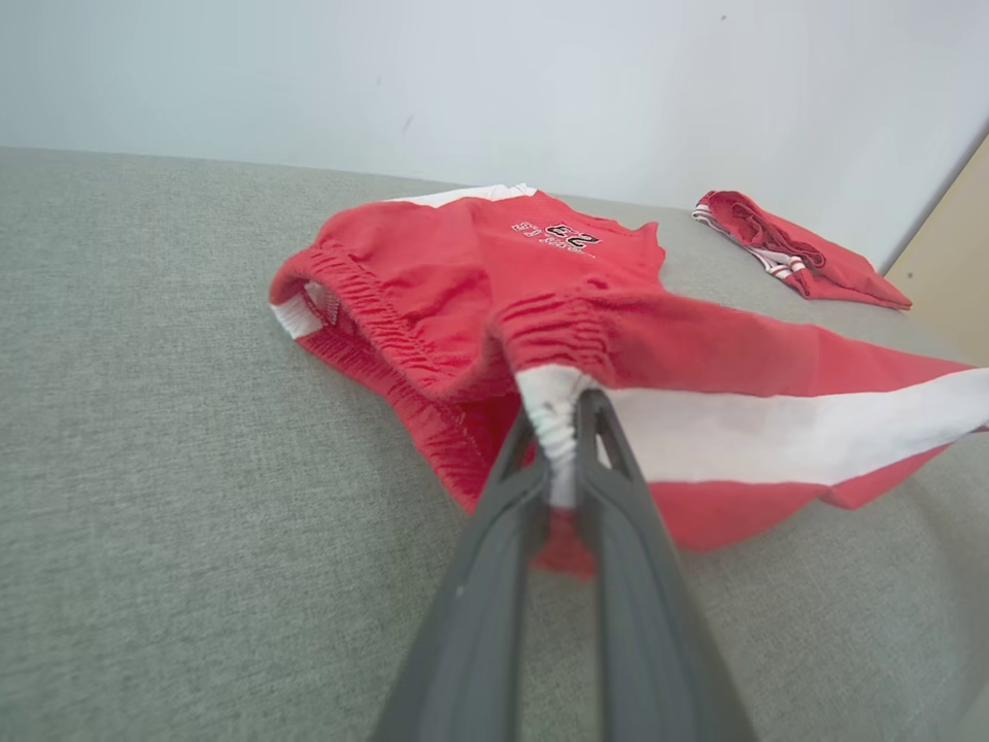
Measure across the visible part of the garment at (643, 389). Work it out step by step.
Actual size ≈ 28.3 cm
Edge pixels: (273, 282), (916, 469)
Size in the image = sqrt((916 - 273)^2 + (469 - 282)^2) = 670 px
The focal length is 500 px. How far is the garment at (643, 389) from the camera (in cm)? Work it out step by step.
Depth = focal length * actual size / size in the image = 500 * 28.3 / 670 = 21.1 cm
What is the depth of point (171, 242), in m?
0.236
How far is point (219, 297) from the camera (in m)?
0.216
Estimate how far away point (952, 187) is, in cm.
115.5
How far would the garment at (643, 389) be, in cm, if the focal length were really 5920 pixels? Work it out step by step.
Depth = focal length * actual size / size in the image = 5920 * 28.3 / 670 = 250.1 cm
